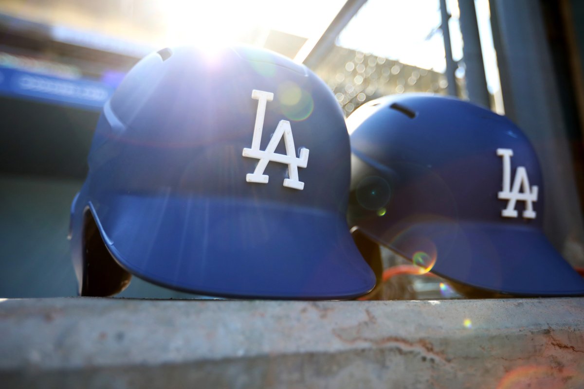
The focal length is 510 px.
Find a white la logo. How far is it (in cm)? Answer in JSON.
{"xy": [272, 146], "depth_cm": 38.7}
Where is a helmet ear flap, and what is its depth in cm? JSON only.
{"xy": [100, 264], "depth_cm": 45.0}
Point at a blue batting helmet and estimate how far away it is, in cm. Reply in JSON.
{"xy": [218, 182], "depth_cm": 38.3}
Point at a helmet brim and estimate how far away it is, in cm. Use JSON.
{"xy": [233, 247], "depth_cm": 35.8}
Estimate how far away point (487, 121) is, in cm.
51.4
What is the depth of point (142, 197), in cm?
38.5
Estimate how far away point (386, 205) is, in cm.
49.4
